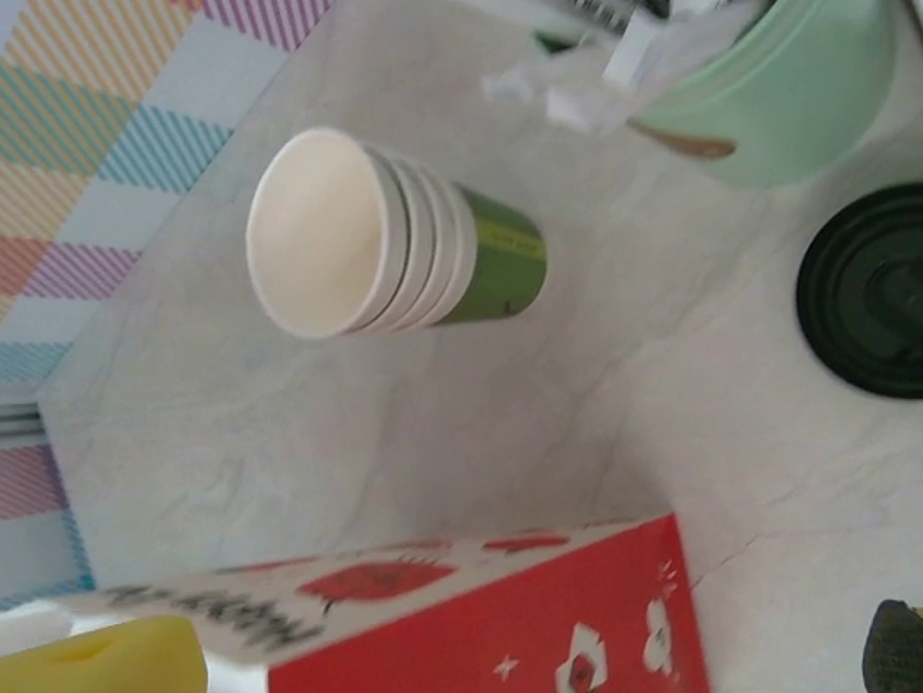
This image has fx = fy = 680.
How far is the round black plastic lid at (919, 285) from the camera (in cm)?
27.6
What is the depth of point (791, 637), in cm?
34.6
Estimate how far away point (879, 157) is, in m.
0.309
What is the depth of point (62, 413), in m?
0.759
